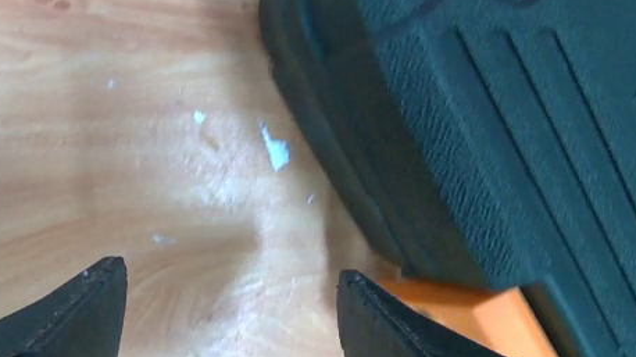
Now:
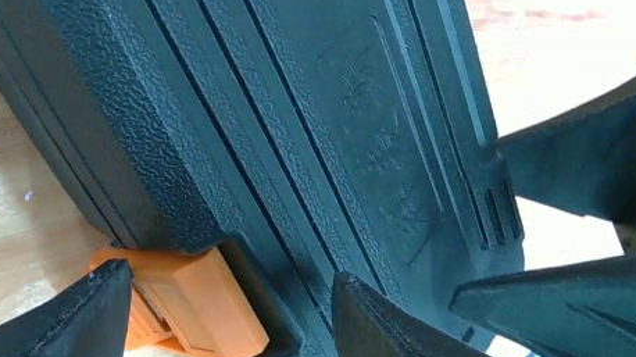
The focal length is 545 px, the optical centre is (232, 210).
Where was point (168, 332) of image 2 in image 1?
hidden
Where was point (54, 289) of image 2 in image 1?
[316, 287]
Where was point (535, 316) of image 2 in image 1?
out of view
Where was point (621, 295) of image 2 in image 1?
out of view
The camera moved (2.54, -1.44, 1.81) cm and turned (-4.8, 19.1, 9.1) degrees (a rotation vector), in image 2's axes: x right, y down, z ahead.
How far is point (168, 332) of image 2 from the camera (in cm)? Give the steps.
In image 1: hidden, so can't triangulate
Depth by eye ≈ 15.3 cm
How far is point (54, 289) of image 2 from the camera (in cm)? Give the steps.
In image 1: (316, 287)
Lens distortion: small
Corrected for the turn = (316, 287) rotated by (4.8, -19.1, -9.1) degrees = (141, 241)
Shift in x = 141 - 54 = 87 px
Pixels from centre = 141 - 232 = -91 px
Depth = (focal length · move right - pixels from centre · move ahead) / shift = (545 · 2.54 - (-91) · 1.81) / 87 = (1384.3 - (-164.71)) / 87 = 1549.01 / 87 = 17.8 cm
